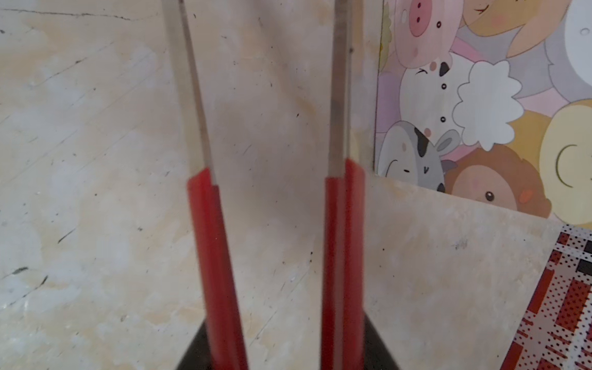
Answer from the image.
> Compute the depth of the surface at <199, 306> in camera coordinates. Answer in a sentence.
I'd say 21.3 cm.
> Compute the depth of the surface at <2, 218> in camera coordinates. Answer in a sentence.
I'd say 14.9 cm.
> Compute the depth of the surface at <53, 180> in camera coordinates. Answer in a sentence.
I'd say 15.5 cm.
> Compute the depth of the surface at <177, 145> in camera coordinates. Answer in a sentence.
I'd say 18.2 cm.
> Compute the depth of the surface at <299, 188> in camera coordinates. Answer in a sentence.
I'd say 23.6 cm.
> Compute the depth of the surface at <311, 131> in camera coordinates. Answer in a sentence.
I'd say 23.1 cm.
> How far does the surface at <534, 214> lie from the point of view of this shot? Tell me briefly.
About 18.6 cm from the camera.
